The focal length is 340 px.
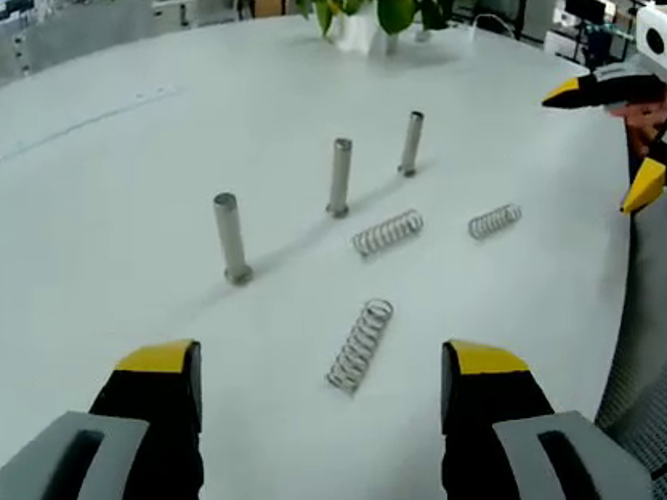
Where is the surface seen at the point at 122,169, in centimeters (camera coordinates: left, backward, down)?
(20.3, -27.5, -7.2)

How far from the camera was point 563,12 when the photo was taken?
11.264ft

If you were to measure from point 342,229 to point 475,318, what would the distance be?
0.358ft

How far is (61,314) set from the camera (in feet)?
0.528

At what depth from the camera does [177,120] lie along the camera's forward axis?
13.75 inches

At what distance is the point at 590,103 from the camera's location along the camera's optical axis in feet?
0.797

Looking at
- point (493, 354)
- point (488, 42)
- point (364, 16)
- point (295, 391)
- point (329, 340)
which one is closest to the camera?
point (493, 354)

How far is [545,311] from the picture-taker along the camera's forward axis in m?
0.194

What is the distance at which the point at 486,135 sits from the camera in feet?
1.236

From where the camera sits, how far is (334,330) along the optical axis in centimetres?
18.2

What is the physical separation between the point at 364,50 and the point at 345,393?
680mm

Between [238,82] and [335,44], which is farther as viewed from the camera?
[335,44]

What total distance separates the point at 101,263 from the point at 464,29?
5.327ft

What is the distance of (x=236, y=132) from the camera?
0.335 metres

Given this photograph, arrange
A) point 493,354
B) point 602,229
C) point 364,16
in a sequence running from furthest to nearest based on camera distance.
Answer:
point 364,16
point 602,229
point 493,354

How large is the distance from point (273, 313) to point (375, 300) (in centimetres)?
6.0

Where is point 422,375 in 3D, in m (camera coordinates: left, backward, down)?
(-0.046, -0.165, 0.066)

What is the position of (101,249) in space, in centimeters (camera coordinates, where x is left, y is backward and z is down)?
(16.5, -20.4, 0.5)

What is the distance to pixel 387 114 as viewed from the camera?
0.393 metres

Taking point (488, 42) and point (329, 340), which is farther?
point (488, 42)

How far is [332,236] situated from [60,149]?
345 millimetres

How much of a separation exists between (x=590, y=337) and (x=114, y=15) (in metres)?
1.208
